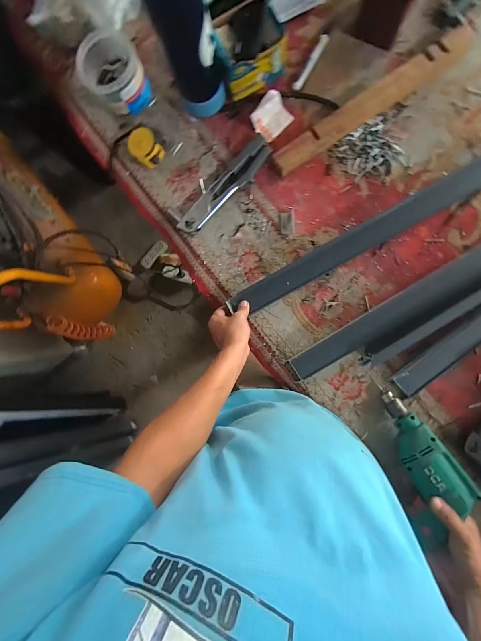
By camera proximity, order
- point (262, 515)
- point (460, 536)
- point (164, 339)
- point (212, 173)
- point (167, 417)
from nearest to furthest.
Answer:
1. point (262, 515)
2. point (167, 417)
3. point (460, 536)
4. point (212, 173)
5. point (164, 339)

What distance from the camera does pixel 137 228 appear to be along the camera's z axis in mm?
1442

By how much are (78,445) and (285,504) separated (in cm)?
134.3

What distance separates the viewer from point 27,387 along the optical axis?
119.1 centimetres

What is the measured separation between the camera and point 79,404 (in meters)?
1.446

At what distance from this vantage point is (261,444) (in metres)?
0.338

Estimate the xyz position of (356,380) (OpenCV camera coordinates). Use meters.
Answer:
(0.233, 0.119, 0.567)

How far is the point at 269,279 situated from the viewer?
56.7cm

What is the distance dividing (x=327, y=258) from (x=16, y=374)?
49.08 inches

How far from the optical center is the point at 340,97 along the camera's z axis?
0.577m

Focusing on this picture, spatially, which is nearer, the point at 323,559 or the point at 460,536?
the point at 323,559

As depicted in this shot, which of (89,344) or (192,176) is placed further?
(89,344)

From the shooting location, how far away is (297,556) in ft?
0.704

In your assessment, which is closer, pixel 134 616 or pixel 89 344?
pixel 134 616

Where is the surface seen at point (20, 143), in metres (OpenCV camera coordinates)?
(-0.990, -0.796, 1.274)

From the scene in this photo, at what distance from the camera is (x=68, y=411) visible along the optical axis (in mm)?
1227

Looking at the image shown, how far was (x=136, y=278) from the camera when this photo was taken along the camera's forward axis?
140.6 centimetres

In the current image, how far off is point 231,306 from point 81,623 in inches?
18.61

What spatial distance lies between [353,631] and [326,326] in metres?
0.453

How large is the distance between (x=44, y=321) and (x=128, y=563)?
0.966 metres

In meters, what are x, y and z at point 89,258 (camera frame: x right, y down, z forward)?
(-0.611, -0.251, 1.143)

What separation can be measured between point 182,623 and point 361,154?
69.9cm

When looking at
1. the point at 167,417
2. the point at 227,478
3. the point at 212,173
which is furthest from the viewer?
the point at 212,173
